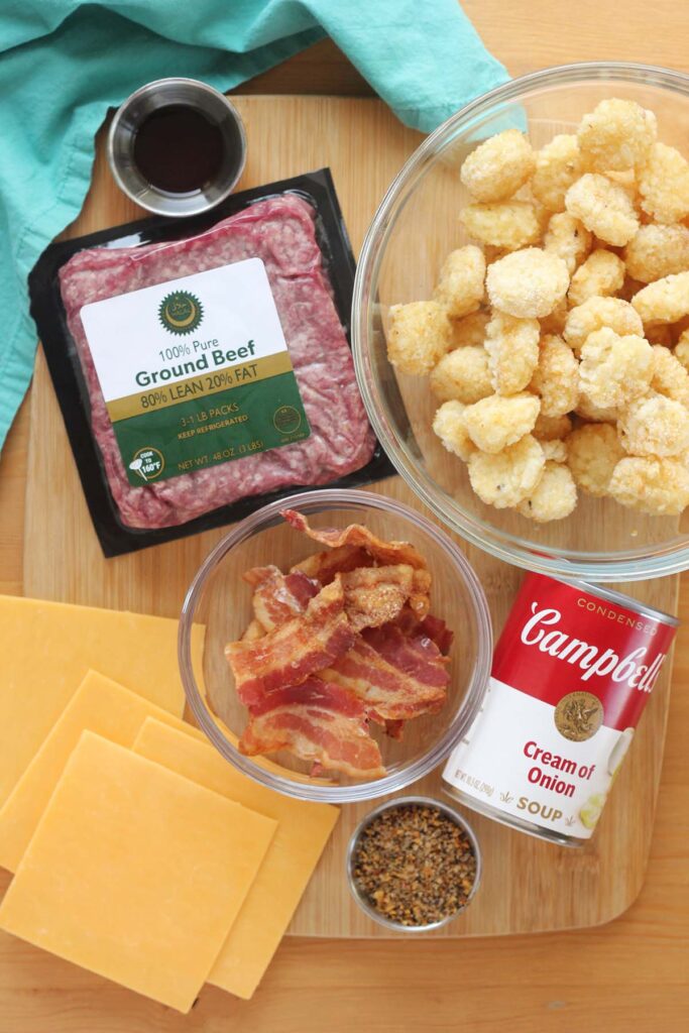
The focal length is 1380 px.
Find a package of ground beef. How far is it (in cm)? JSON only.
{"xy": [207, 361], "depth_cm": 55.8}
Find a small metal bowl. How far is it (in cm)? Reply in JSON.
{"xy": [139, 116], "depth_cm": 55.6}
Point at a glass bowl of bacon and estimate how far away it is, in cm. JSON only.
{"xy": [335, 645], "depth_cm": 51.5}
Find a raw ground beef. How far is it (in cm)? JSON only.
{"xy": [302, 334], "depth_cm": 55.9}
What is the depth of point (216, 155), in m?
0.558
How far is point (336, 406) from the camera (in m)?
0.563
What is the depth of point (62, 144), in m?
0.559
